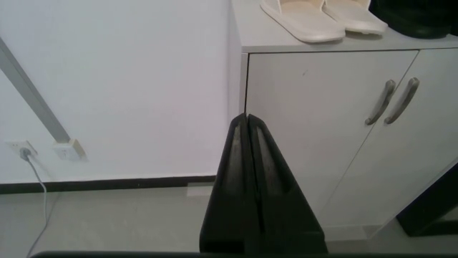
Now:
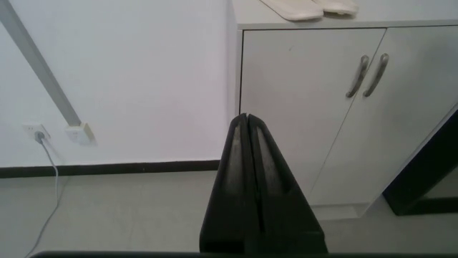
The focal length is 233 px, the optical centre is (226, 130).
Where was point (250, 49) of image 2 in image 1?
[257, 75]
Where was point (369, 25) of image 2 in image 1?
[399, 46]
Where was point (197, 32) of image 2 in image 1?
[195, 44]
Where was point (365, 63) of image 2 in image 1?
[391, 88]
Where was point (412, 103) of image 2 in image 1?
[439, 129]
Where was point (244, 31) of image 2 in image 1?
[250, 54]
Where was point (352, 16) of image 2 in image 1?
[379, 36]
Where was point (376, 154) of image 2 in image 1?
[393, 180]
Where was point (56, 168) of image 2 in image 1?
[43, 184]
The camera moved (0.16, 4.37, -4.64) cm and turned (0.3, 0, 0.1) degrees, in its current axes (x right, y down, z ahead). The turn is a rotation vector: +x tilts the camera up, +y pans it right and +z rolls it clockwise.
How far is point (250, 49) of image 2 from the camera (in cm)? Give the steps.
Same point in image 1: (257, 75)
Lens distortion: small
With the camera's turn undone = (257, 75) rotated by (-0.3, 0, -0.1) degrees = (257, 76)
Shift in y = 76 − 49 = 27 px
Pixels from centre = 76 − 130 = -54 px
Depth = (focal length × move down − pixels from centre × move ahead) ÷ shift = (233 × 4.37 − (-54) × (-4.64)) ÷ 27 = (1018.21 − 250.56) ÷ 27 = 767.65 ÷ 27 = 28.4 cm
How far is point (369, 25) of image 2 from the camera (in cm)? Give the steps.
Same point in image 1: (399, 46)
Lens distortion: small
With the camera's turn undone = (399, 46) rotated by (-0.3, 0, -0.1) degrees = (399, 47)
Shift in x = 399 − 369 = 30 px
Pixels from centre = 399 − 226 = 173 px
Depth = (focal length × move right − pixels from centre × move ahead) ÷ shift = (233 × 0.16 − 173 × (-4.64)) ÷ 30 = (37.28 − (-802.72)) ÷ 30 = 840 ÷ 30 = 28.0 cm
